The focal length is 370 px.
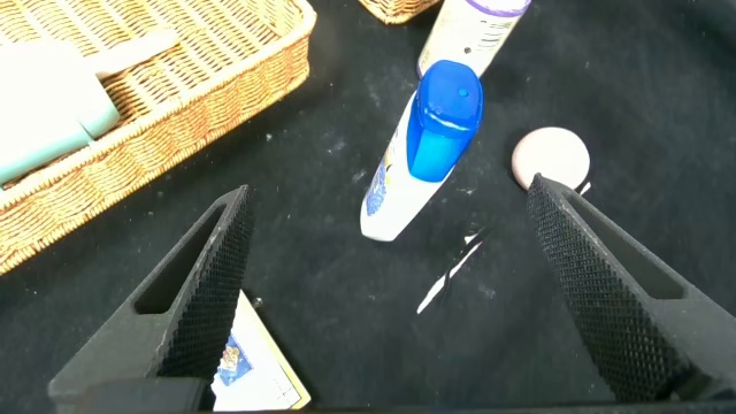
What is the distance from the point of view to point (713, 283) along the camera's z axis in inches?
14.33

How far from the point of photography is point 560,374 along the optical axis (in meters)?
0.304

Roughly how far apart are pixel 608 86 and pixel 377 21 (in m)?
0.286

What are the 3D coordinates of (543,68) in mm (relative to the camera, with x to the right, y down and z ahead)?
(214, -160, 432)

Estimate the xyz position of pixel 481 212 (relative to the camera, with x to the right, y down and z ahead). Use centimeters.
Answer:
(11.3, 0.6, 34.8)

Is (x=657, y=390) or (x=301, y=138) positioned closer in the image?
(x=657, y=390)

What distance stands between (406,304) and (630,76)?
0.408 metres

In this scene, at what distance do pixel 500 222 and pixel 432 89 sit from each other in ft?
0.677

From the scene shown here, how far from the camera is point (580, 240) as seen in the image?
0.096m

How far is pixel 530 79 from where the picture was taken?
421 millimetres

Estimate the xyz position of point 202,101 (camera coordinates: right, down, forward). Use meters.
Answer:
(-0.118, -0.077, 0.276)

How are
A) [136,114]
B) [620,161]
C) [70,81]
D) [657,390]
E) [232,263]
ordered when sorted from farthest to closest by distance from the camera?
[620,161] → [136,114] → [70,81] → [232,263] → [657,390]

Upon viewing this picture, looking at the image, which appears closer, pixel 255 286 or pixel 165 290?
pixel 165 290

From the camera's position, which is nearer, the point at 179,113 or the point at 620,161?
the point at 179,113

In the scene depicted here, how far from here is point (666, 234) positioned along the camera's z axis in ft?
1.233

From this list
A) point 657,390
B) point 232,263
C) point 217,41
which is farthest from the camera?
point 217,41

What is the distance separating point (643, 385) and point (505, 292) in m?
0.261

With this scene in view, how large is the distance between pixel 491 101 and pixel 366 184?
6.94 inches

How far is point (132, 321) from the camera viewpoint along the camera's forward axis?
2.71 inches

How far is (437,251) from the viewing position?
0.325m

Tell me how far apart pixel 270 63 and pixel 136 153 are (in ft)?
0.406

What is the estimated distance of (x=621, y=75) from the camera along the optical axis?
1.479ft

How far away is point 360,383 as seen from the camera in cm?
27.5
